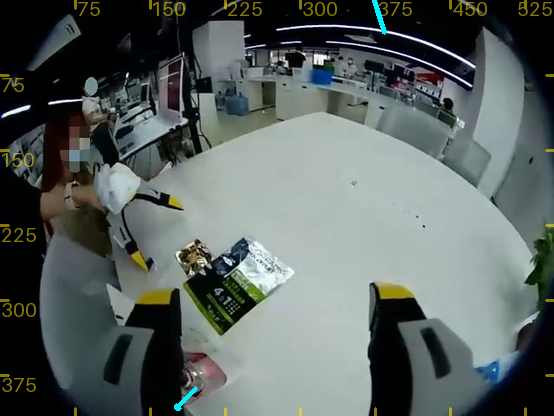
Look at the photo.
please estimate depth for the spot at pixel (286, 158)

Its depth is about 55.3 cm.

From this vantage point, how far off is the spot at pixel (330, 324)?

Somewhere near 22.1 cm.

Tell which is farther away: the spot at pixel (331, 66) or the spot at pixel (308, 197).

The spot at pixel (331, 66), I'd say.

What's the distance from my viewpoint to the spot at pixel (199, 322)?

Somewhere near 22.2 cm.

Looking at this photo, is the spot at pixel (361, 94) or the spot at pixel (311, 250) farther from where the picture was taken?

The spot at pixel (361, 94) lies farther out.

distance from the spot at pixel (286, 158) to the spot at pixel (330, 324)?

The distance is about 46.8 cm.

